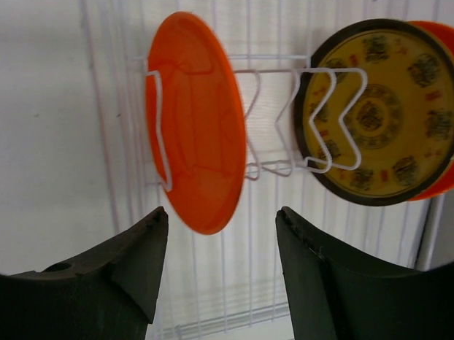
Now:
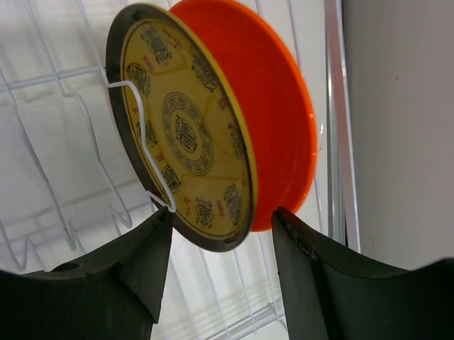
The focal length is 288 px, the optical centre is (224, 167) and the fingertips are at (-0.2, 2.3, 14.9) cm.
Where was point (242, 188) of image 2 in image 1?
[423, 159]
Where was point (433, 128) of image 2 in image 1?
out of view
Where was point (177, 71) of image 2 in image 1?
[387, 70]
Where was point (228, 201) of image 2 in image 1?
[397, 169]
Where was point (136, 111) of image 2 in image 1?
[318, 94]
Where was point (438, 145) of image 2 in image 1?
out of view
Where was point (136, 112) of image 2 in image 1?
[318, 95]
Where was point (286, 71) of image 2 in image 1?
out of view
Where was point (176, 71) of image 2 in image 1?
[385, 69]
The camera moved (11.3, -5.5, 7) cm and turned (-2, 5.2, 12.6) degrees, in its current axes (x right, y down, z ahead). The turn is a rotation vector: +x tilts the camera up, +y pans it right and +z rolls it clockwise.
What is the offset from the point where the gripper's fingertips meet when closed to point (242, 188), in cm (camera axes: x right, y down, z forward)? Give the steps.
Same point in image 1: (423, 159)
Lens distortion: small
With the camera's turn undone = (423, 159) rotated by (2, -5.2, -12.6) degrees = (380, 111)
Shift in x = 380 - 242 = 138 px
Pixels from centre = 380 - 224 = 156 px
Depth = (focal length × move right - pixels from centre × move ahead) / shift = (288 × 11.3 - 156 × 7) / 138 = (3254.4 - 1092) / 138 = 2162.4 / 138 = 15.7 cm
Right of the camera = (x - centre x) × depth / focal length = (242 - 224) × 15.7 / 288 = 1.0 cm
Down from the camera = (y - centre y) × depth / focal length = (188 - 167) × 15.7 / 288 = 1.1 cm
From the fingertips = (right, down, depth) - fingertips = (1.0, 1.1, 15.7) - (-0.2, 2.3, 14.9) = (1.2, -1.2, 0.8) cm
Between the fingers? maybe
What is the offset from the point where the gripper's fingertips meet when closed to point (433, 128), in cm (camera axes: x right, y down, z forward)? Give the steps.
Same point in image 1: out of view, so can't triangulate
Depth ≈ 28.6 cm
Right of the camera ≈ 21.0 cm
Down from the camera ≈ -3.9 cm
From the fingertips = (right, down, depth) - fingertips = (21.0, -3.9, 28.6) - (-0.2, 2.3, 14.9) = (21.2, -6.2, 13.7) cm
Between the fingers? no
